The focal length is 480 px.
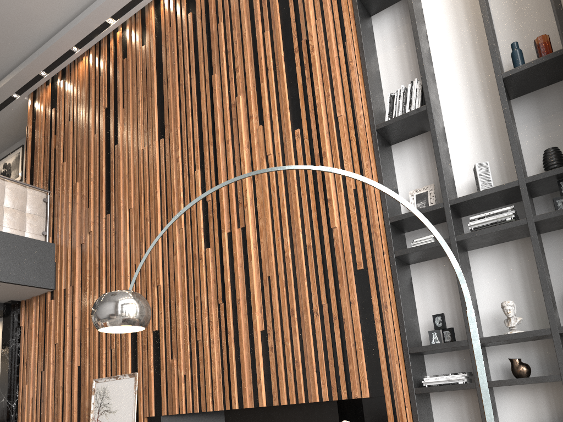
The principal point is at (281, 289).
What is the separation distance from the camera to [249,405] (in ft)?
13.4

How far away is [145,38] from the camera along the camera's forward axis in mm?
5712

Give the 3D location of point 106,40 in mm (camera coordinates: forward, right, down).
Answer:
(6188, -2245, -3202)

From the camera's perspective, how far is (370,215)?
12.1 feet

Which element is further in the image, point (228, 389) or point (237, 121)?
point (237, 121)

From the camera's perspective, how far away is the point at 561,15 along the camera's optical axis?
3272 millimetres

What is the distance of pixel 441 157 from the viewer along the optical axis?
3.62 metres

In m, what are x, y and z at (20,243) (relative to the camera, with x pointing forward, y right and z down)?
(5.75, -3.13, -0.55)

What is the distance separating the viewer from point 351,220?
3.77m

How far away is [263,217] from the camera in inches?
169

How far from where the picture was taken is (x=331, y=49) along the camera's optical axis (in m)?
4.11

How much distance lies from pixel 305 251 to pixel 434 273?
1052mm

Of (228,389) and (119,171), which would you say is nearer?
(228,389)

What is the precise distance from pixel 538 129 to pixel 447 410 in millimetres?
2201

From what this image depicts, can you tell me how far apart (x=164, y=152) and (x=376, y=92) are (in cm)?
235

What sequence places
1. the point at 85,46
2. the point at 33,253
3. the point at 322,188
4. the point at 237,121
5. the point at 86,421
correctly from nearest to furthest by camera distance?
the point at 322,188 → the point at 237,121 → the point at 86,421 → the point at 33,253 → the point at 85,46

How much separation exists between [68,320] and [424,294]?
4143 mm

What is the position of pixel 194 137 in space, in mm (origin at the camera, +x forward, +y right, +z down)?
(4951, -897, -1567)

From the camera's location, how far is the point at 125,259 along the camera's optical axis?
5276 millimetres

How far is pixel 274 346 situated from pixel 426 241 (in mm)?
1482

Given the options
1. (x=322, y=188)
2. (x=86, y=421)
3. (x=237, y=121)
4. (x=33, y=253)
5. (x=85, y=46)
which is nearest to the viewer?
(x=322, y=188)

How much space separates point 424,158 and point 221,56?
2361mm

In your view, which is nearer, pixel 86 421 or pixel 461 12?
pixel 461 12
